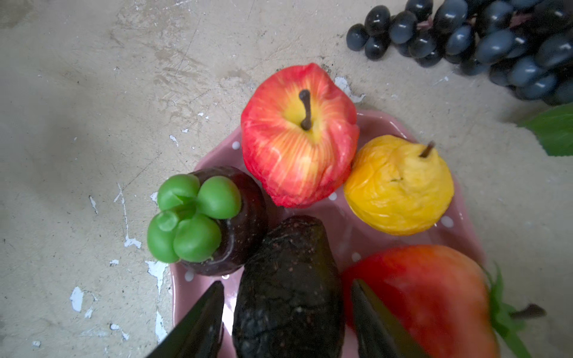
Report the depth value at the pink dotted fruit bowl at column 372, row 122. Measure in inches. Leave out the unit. 5.6
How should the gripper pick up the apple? Close gently around its sides and avoid pulling on the stem.
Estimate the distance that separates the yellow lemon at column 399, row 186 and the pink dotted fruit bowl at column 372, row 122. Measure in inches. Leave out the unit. 2.5
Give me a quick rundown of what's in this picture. Several pieces of what look like artificial fruit sit in a pink dish on a scuffed surface, with a bunch of dark grapes nearby and dark gripper fingers at the bottom edge.
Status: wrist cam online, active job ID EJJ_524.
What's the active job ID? The active job ID is EJJ_524.
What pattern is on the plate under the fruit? It has white polka dots.
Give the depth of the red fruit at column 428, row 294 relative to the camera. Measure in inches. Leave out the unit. 3.5
